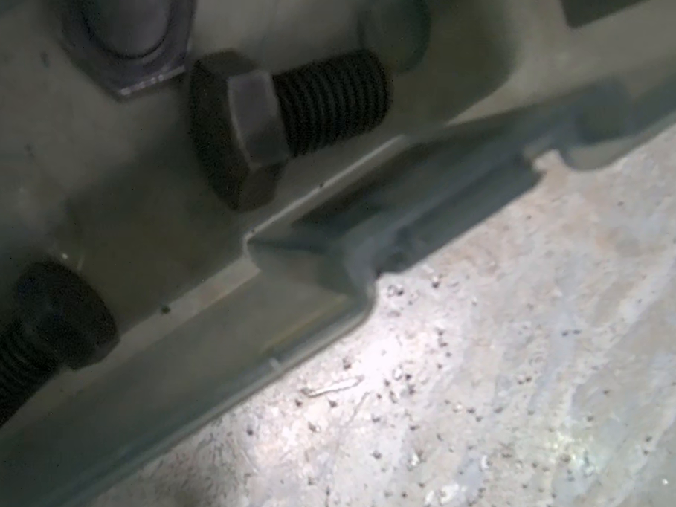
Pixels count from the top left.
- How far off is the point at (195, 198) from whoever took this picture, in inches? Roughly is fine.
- Maybe 4 in.
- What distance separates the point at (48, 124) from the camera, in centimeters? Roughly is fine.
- I'd say 9 cm.
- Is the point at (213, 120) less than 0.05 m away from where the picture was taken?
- No.
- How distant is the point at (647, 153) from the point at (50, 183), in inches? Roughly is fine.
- Straight line: 5 in.
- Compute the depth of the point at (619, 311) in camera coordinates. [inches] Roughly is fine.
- It's roughly 6 in from the lens.
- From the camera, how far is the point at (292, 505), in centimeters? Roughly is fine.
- I'd estimate 11 cm.
